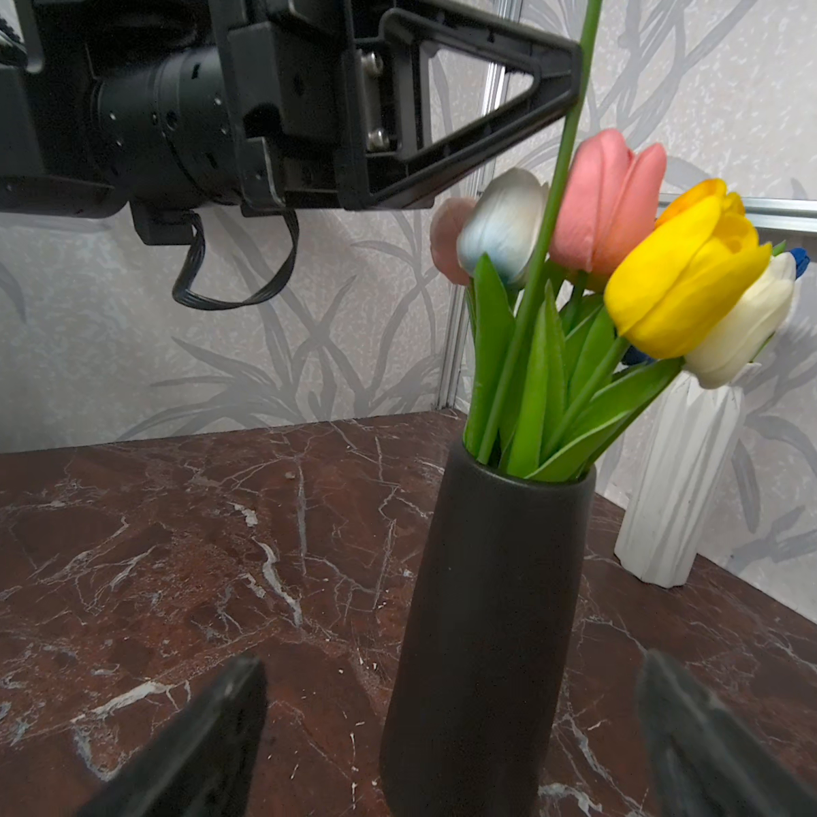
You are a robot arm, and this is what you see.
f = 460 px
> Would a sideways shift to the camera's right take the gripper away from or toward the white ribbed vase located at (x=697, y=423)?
toward
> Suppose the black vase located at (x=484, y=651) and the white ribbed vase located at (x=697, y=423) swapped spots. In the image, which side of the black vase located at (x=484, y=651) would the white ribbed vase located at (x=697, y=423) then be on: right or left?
left
